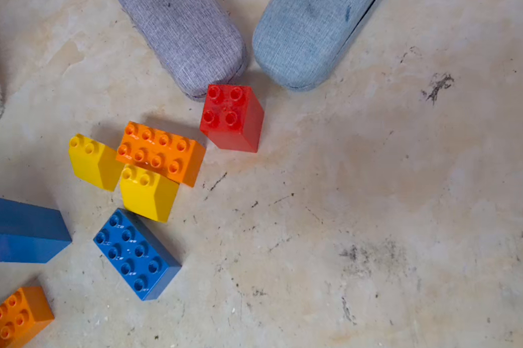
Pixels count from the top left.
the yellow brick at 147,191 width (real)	0.04 meters.
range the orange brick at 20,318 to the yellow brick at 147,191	0.15 meters.
